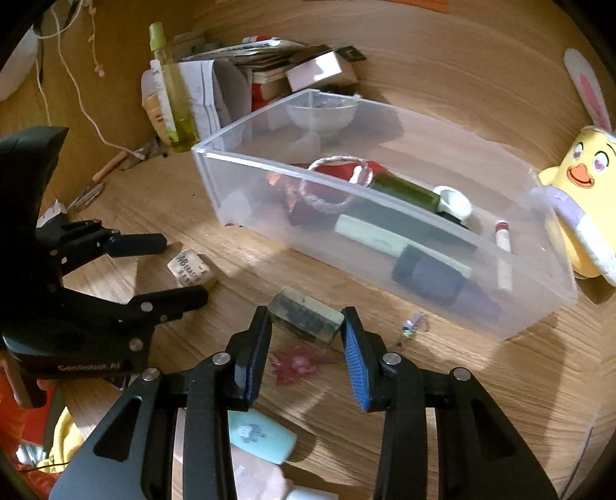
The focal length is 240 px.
Input: The grey eraser at pixel (306, 317) width, in centimeters? No need to be exact.
Output: 2 cm
Input: Need to know how long the grey eraser at pixel (306, 317) is before moving on. (in centimeters) No need to be exact.
Output: 3 cm
Input: Which is the more faraway one, the tiny charm at pixel (412, 327) or the grey eraser at pixel (306, 317)?
Output: the tiny charm
Input: I'd like the distance from the camera to the dark bottle at pixel (443, 281). (in centimeters) No need to be exact.
Output: 12 cm
